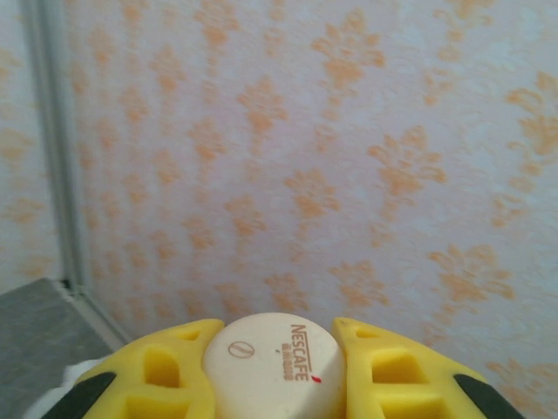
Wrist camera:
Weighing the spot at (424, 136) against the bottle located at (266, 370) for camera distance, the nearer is the bottle located at (266, 370).
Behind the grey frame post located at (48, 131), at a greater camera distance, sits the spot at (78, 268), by 13.9 centimetres.
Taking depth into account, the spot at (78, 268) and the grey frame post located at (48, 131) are 29.1 centimetres apart.
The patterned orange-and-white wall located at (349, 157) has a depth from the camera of 27.6 centimetres.
